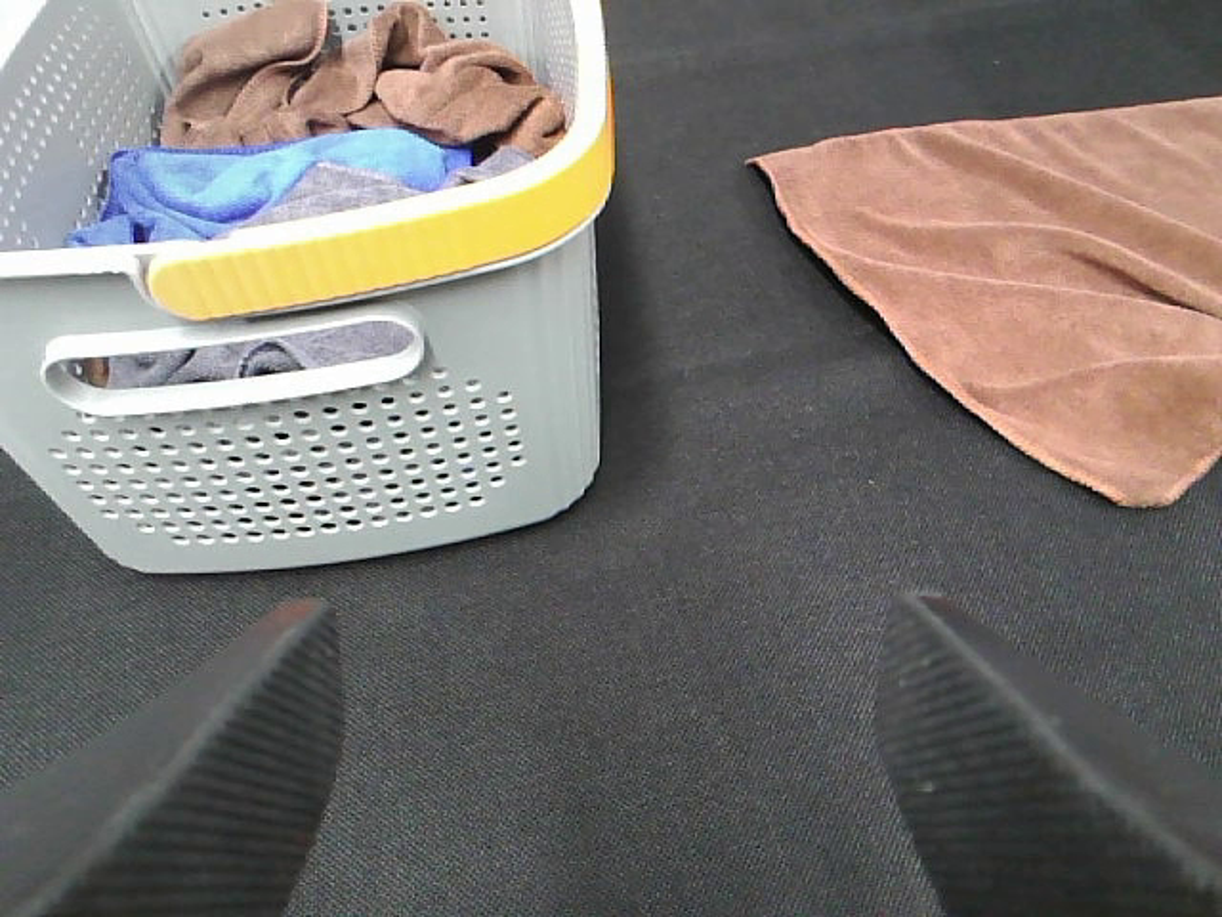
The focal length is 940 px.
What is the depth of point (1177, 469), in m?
0.422
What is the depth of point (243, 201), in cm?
43.8
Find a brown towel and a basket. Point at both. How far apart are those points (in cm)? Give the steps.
Brown towel: pixel (256, 77), depth ≈ 56.5 cm
Basket: pixel (455, 438), depth ≈ 35.4 cm
Gap across the image ≈ 25.8 cm
Depth gap = 56.5 - 35.4 = 21.1 cm
Straight-line distance = √(gap across the image² + depth gap²) = √(25.8² + 21.1²) = 33.3 cm
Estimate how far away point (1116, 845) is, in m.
0.071
